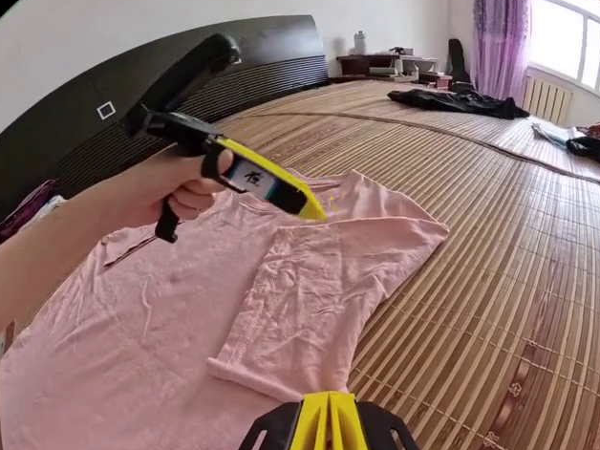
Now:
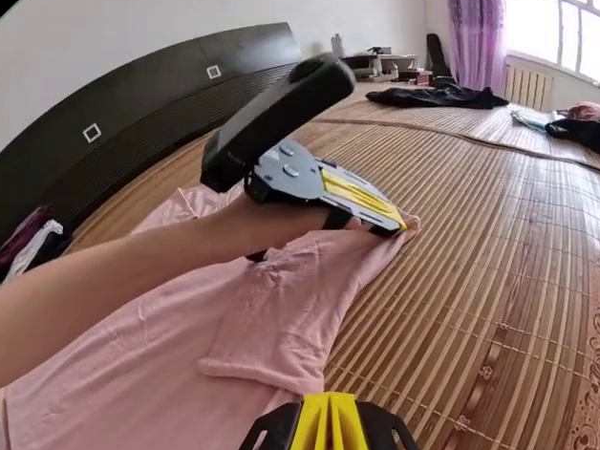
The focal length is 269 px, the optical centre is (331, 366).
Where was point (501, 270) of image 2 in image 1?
[529, 285]
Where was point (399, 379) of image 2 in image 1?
[429, 390]
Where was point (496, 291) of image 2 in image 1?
[524, 306]
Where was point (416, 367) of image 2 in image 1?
[445, 379]
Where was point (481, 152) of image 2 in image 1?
[504, 162]
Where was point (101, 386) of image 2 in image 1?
[98, 376]
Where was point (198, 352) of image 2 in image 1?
[206, 349]
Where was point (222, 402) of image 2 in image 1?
[233, 404]
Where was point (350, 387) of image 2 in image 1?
[375, 395]
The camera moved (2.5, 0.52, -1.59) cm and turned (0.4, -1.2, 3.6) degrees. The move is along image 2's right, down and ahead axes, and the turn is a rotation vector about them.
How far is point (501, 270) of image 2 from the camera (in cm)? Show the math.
Match in image 1: (529, 285)
Lens distortion: too large to triangulate
Estimated depth ≈ 24.1 cm
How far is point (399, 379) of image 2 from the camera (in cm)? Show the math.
Match in image 1: (429, 390)
Lens distortion: small
Corrected for the turn = (429, 390) rotated by (-0.4, 1.2, -3.6) degrees = (437, 386)
Disparity in x = 437 - 399 = 38 px
Pixels from centre = 437 - 331 = 106 px
Depth = (focal length · move right - pixels from centre · move ahead) / disparity = (269 · 2.5 - 106 · (-1.59)) / 38 = (672.5 - (-168.54)) / 38 = 841.04 / 38 = 22.1 cm
